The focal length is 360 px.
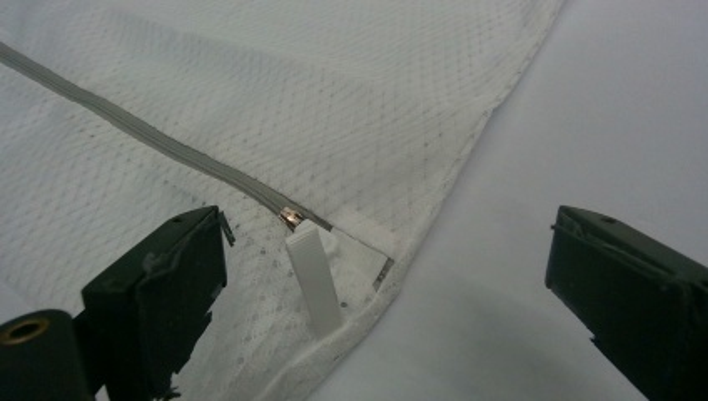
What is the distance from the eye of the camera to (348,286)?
131 mm

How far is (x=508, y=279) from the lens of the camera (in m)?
0.131

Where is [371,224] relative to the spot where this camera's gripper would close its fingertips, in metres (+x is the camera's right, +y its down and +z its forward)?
(-0.002, 0.003, 0.035)

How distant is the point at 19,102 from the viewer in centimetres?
21.2

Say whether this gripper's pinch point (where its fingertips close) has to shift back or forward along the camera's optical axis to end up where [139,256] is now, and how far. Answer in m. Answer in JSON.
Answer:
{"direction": "back", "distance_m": 0.045}

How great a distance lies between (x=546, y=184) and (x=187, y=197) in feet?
0.509

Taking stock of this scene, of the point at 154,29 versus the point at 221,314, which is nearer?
the point at 221,314

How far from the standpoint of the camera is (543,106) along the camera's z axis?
0.173 m

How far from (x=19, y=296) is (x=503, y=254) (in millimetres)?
189

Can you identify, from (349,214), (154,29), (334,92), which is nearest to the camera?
(349,214)

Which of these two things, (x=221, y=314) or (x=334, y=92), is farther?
(x=334, y=92)

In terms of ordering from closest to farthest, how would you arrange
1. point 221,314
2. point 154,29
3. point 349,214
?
point 221,314, point 349,214, point 154,29

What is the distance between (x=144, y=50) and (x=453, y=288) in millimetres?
232

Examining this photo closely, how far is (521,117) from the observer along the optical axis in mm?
170

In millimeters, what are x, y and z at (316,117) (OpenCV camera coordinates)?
(-18, -41, 181)

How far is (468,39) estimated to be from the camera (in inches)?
7.95

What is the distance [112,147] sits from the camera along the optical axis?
0.600 feet

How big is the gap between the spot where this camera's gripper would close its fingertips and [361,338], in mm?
43

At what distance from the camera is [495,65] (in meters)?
0.188

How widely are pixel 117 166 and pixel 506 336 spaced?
0.187 m

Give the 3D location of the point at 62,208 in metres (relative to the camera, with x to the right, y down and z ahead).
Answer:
(-0.136, 0.004, 0.168)

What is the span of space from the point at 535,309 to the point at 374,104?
11.5 centimetres

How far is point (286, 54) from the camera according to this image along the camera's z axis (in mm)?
208

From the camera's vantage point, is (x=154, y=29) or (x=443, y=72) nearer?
(x=443, y=72)

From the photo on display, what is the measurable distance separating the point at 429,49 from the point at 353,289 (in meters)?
0.142

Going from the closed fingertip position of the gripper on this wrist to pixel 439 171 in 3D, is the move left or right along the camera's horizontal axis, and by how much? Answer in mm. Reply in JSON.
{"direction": "right", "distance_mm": 28}

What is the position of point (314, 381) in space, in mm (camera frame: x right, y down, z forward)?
(-11, 51, 102)
